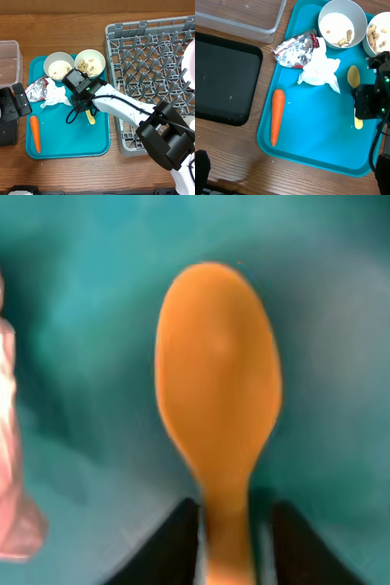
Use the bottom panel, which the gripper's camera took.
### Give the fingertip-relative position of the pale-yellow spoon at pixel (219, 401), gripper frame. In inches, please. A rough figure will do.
Left by 0 in, up by 1 in and forward by 0 in

